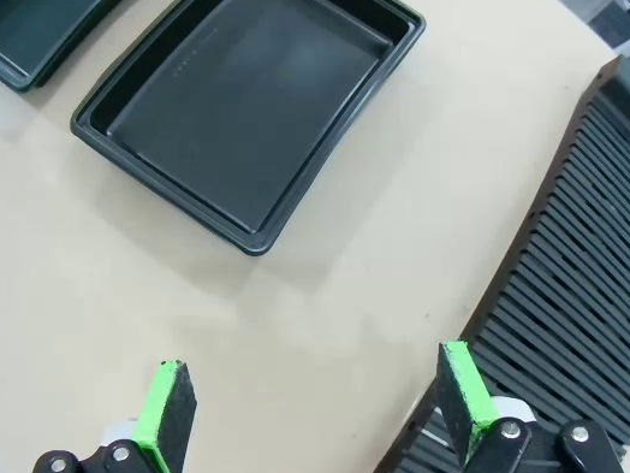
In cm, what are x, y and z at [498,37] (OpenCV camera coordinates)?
(14.4, -16.0, 30.1)

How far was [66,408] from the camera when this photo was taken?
21.6 cm

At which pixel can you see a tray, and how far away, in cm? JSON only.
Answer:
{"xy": [244, 94], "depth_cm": 26.0}

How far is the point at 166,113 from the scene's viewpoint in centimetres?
25.0

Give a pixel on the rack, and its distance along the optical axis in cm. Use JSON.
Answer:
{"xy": [611, 288], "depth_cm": 26.0}

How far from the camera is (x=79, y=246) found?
0.764ft

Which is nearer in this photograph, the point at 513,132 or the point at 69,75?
the point at 69,75

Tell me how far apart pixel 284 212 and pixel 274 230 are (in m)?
0.01

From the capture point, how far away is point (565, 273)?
0.26 metres

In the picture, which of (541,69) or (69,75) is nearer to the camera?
(69,75)

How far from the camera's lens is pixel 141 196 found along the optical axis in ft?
0.80

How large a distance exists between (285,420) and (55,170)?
0.21 metres

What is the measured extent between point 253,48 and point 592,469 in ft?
0.92

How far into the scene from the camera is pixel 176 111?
0.25m

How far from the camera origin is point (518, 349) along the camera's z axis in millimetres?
241

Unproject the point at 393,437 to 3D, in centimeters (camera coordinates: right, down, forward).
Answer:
(4.7, 12.2, 24.3)

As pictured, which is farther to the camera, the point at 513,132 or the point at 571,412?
the point at 513,132

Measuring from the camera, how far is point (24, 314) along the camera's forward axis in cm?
22.1

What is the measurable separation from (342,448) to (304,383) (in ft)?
0.15
